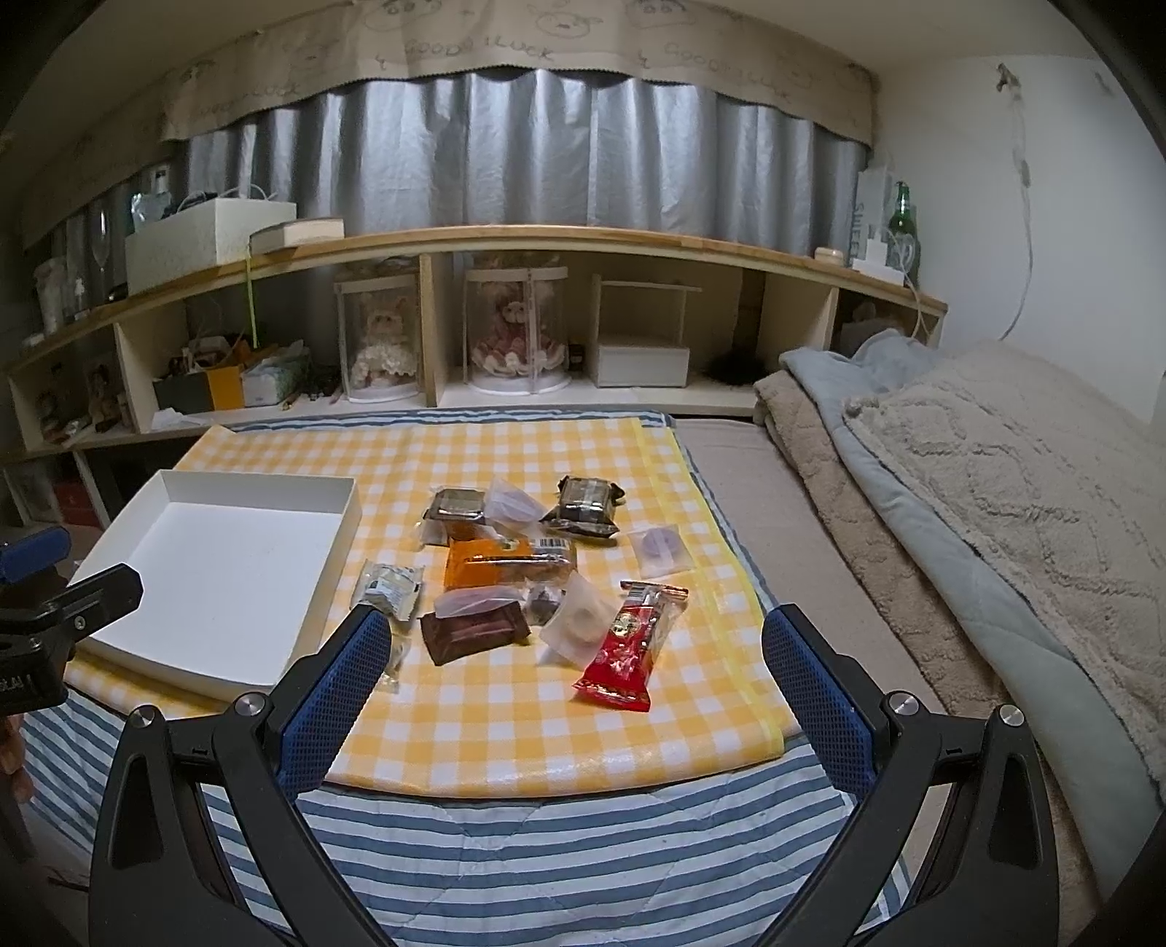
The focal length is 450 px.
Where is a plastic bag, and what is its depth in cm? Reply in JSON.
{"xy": [662, 553], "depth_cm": 44.4}
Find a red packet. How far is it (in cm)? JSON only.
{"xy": [617, 675], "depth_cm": 31.5}
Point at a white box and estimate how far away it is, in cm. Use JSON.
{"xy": [237, 560], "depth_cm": 38.0}
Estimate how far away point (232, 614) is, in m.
0.32
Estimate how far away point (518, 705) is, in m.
0.31
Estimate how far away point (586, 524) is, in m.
0.46
